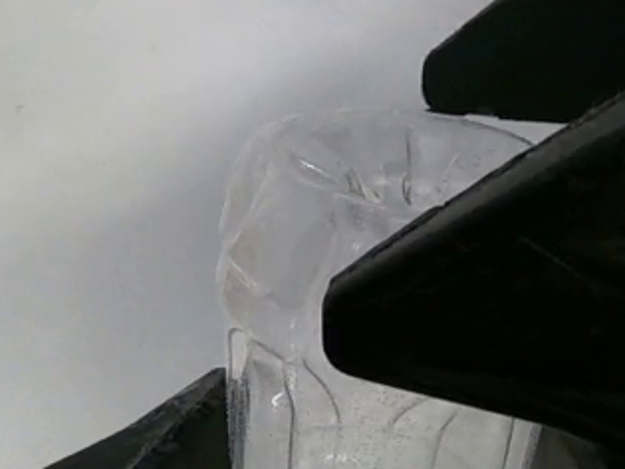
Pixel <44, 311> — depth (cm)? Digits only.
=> 32.5
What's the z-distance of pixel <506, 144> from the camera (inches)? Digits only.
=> 6.9
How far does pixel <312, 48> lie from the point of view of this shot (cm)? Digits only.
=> 39.6
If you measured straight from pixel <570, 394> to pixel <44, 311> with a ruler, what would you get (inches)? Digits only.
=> 10.8
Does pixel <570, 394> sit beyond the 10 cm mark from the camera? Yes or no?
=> no
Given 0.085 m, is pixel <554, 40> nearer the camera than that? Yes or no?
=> no
